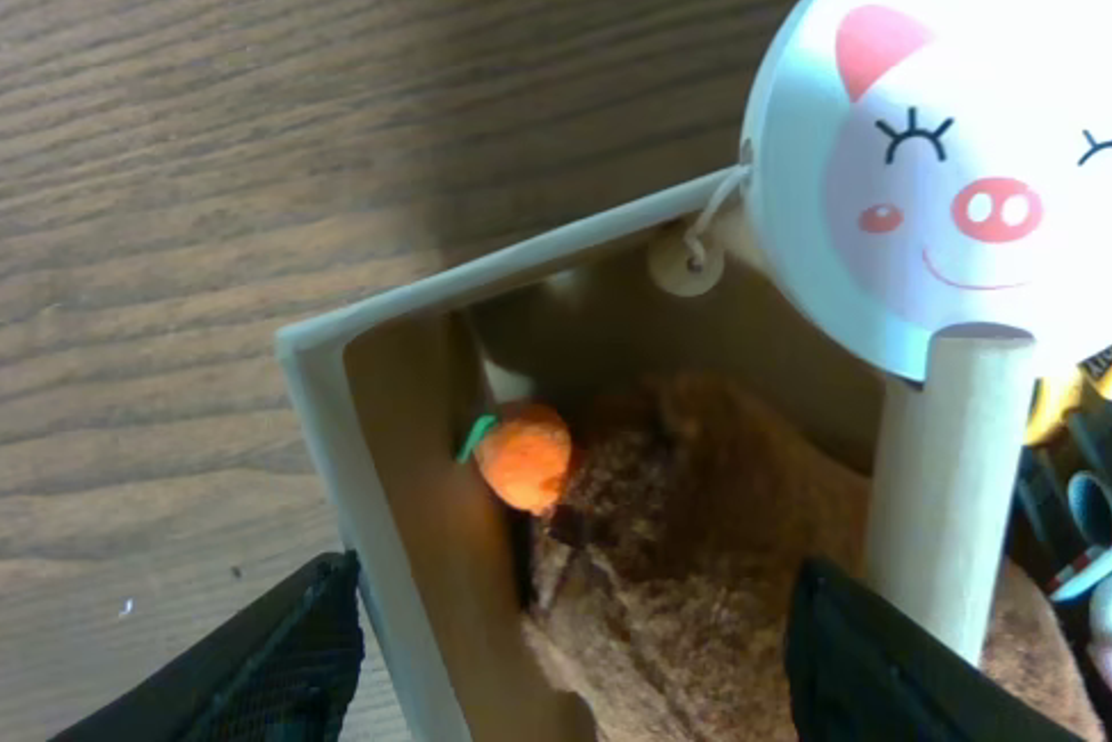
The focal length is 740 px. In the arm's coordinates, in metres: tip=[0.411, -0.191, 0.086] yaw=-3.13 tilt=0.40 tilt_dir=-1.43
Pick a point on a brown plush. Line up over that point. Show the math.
Brown plush: at (697, 558)
Going straight down, the gripper lands at: (571, 496)
Gap right in the picture ≈ 0.022 m
Gap up in the picture ≈ -0.005 m
Picture right, in the arm's axes = (cos(yaw), sin(yaw)) = (cos(-3.13), sin(-3.13)) = (-1.000, -0.012)
Picture up, in the arm's axes = (-sin(yaw), cos(yaw)) = (0.012, -1.000)
Move = gap right × picture right + gap up × picture up = 0.022 × (-1.000, -0.012) + (-0.005) × (0.012, -1.000) = (-0.022, 0.005) m
Goal = tip + move = (0.411, -0.191) + (-0.022, 0.005) = (0.389, -0.186) m
Length of the move = √((-0.022)² + 0.005²) = 0.023 m
Lined up to begin with (within 0.02 m)? 0.023 ≥ 0.02, so no
